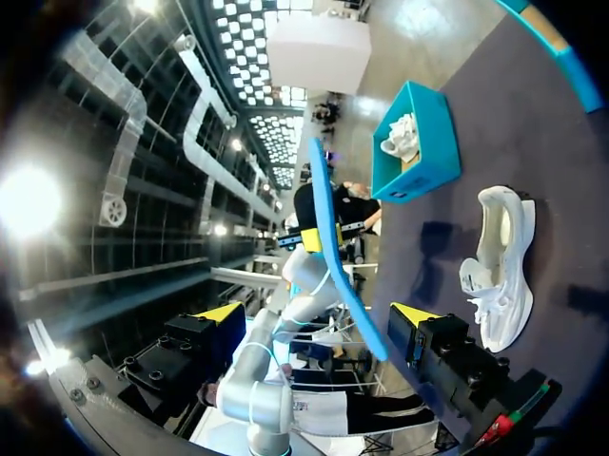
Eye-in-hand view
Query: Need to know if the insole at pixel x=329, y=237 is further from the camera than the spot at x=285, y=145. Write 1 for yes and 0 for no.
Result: 0
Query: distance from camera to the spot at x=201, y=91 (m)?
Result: 4.142 m.
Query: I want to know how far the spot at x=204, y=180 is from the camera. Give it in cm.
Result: 571.1 cm.
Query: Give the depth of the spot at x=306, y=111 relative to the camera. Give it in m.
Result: 6.582 m.
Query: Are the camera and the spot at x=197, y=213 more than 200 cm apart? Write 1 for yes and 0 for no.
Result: 1
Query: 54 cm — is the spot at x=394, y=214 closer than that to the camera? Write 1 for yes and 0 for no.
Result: 0
